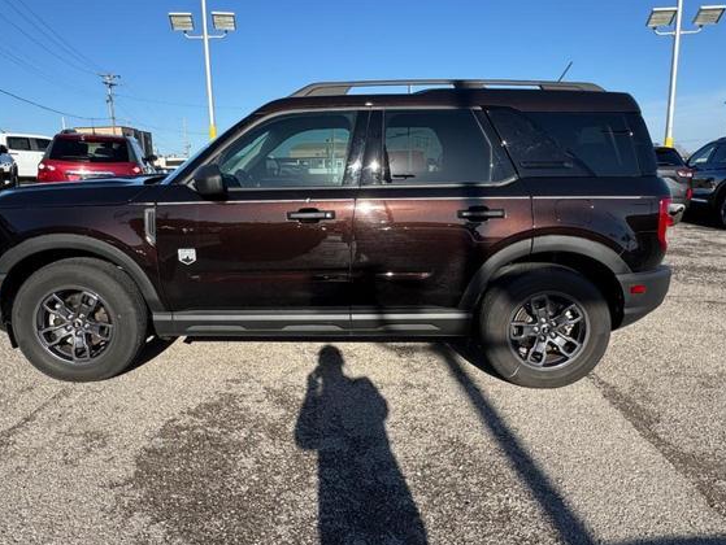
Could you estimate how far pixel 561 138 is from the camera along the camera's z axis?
135 inches

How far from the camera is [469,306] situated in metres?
3.44

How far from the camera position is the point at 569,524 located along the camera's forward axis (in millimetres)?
2210

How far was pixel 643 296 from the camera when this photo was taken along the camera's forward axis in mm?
3466

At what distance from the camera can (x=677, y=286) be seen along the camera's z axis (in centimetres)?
627

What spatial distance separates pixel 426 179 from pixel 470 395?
4.76ft

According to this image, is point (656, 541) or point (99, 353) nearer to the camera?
point (656, 541)

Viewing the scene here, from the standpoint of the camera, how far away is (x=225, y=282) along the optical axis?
3343mm

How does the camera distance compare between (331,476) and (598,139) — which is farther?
(598,139)

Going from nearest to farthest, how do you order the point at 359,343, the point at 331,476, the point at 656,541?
the point at 656,541 < the point at 331,476 < the point at 359,343

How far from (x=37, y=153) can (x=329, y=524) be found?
27428mm

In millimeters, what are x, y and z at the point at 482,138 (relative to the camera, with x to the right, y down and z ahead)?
(799, -903, 3409)

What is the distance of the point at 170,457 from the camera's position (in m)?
2.64

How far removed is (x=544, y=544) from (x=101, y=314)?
3.11 metres

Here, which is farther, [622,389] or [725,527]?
[622,389]

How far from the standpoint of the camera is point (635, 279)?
3430mm

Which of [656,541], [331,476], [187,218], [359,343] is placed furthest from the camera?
[359,343]

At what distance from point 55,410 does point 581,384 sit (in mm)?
3447

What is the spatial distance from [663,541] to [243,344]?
3055 mm

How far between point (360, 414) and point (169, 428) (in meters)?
1.12

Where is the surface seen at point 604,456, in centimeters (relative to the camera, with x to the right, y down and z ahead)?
(126, 96, 272)

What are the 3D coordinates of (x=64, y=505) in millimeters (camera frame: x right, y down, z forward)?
(-1349, 1051, 2258)

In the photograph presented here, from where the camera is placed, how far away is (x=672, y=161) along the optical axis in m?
10.9
